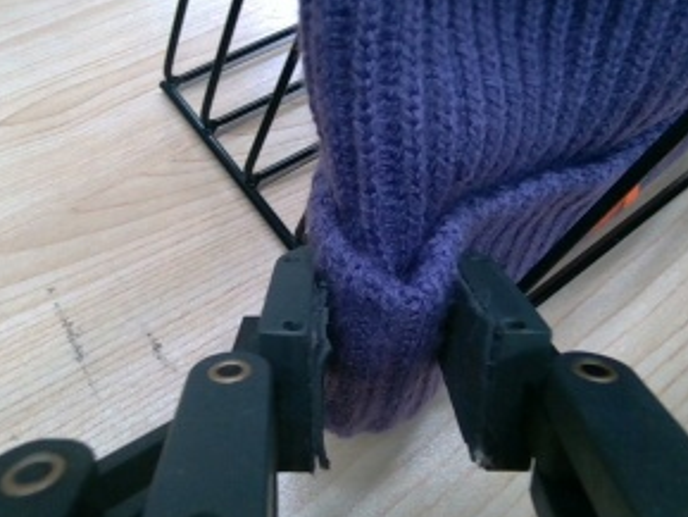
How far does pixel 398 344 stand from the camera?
3.28 inches

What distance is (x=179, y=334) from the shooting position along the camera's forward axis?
16.3 cm

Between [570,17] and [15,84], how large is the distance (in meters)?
0.220

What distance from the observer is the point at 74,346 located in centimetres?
15.9

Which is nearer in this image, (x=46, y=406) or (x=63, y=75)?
(x=46, y=406)

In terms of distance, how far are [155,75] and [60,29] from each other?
0.055m

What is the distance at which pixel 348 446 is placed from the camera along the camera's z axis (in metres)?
0.150

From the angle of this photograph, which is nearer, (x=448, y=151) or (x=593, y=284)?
(x=448, y=151)

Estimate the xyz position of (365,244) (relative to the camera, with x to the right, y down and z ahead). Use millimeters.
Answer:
(3, -2, 81)

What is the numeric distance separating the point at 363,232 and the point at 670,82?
0.183 feet

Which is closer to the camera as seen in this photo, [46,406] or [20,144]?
[46,406]

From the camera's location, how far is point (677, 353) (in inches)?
6.69

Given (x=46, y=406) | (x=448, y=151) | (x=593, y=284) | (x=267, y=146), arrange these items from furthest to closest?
1. (x=267, y=146)
2. (x=593, y=284)
3. (x=46, y=406)
4. (x=448, y=151)

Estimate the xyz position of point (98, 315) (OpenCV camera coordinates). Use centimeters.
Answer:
(-7.9, 1.9, 16.5)

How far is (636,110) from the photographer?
8.7 cm

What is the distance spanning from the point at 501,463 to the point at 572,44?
6.4cm

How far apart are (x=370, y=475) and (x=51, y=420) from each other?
94 millimetres

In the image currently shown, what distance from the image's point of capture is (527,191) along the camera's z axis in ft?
0.293

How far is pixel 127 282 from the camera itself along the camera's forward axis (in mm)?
171

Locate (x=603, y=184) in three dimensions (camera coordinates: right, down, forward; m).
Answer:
(0.047, -0.013, 0.094)

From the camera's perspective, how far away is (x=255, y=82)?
0.721 feet

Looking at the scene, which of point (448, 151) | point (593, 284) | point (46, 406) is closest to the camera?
point (448, 151)
